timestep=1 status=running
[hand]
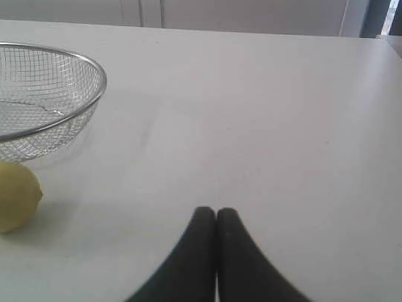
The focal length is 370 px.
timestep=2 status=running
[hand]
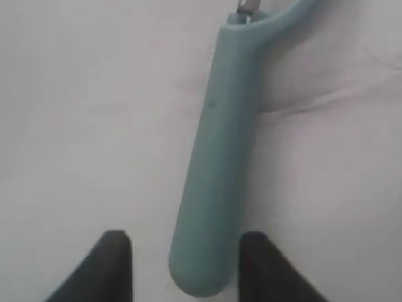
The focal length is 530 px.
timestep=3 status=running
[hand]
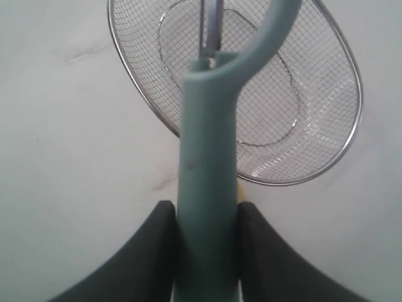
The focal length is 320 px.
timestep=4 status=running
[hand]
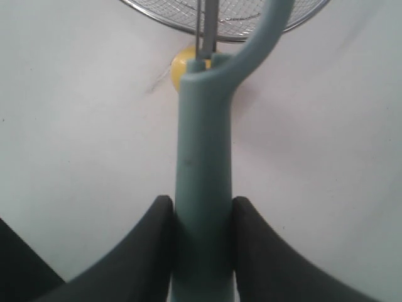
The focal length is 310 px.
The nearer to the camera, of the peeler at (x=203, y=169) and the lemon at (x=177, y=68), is the peeler.
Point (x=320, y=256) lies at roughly 31 cm from the camera.
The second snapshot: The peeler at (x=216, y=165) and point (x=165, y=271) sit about 5 cm from each other.
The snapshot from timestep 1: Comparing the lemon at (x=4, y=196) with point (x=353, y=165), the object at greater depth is point (x=353, y=165).
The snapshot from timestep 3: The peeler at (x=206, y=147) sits 10 cm from the camera.
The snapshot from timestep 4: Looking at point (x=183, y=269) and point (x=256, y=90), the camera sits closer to point (x=183, y=269).
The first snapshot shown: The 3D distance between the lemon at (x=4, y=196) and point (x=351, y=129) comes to 38 cm.
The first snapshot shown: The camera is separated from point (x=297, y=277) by 29 cm.
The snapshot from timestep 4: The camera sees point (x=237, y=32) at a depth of 33 cm.
